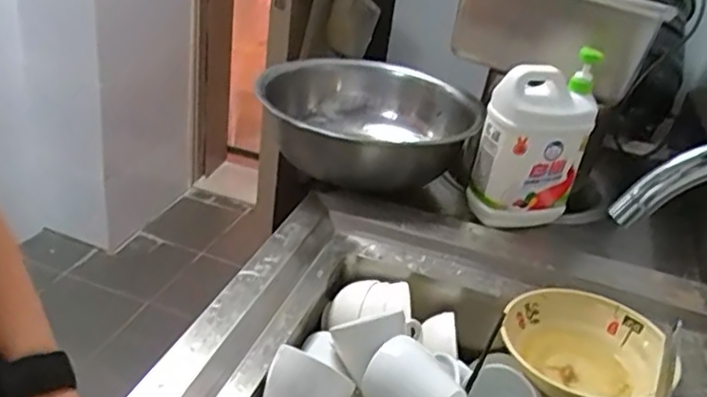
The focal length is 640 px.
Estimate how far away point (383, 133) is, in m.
0.968
